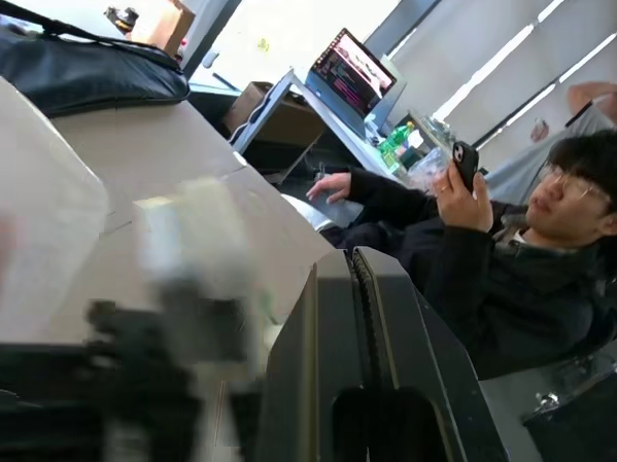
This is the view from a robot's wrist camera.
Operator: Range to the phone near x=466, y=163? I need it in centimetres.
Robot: 68.5 centimetres
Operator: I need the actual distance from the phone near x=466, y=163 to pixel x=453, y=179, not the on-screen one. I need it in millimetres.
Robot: 33 millimetres
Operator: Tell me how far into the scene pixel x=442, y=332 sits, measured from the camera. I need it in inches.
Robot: 2.6 inches
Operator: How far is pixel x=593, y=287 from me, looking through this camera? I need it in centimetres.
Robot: 77.9 centimetres
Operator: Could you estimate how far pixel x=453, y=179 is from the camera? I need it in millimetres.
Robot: 694 millimetres
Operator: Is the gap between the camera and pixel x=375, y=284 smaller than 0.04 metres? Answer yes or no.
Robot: no
